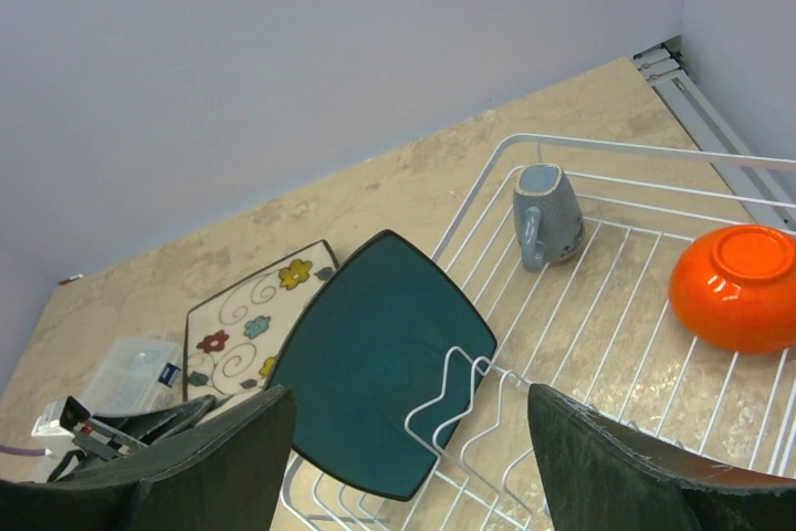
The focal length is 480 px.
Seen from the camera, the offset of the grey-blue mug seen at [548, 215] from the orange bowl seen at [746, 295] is 0.122 m left, 0.070 m up and 0.092 m forward.
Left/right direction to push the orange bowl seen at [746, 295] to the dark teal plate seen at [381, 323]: left.
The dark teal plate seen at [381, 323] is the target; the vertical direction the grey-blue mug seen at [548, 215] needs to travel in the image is down.
